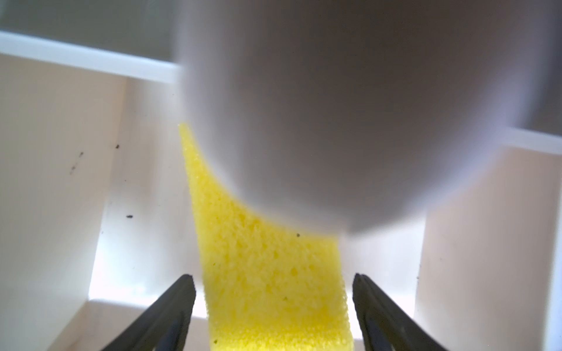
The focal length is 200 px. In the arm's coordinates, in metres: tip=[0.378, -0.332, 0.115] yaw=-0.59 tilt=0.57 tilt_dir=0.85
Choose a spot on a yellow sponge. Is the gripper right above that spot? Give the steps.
Yellow sponge: pixel (258, 258)
Spot straight below the gripper: (276, 283)
Offset right in the picture ≈ -0.008 m
Offset up in the picture ≈ 0.012 m
Picture right, in the arm's axes = (cos(yaw), sin(yaw)) = (cos(-0.59), sin(-0.59)) = (0.831, -0.556)
Picture up, in the arm's axes = (-sin(yaw), cos(yaw)) = (0.556, 0.831)
Move = offset right × picture right + offset up × picture up = -0.008 × (0.831, -0.556) + 0.012 × (0.556, 0.831) = (0.000, 0.014) m
Goal = tip + move = (0.378, -0.332) + (0.000, 0.014) = (0.378, -0.318) m
Distance to move = √(0.000² + 0.014²) = 0.014 m
Lined up (within 0.02 m)? 0.014 < 0.02, so yes
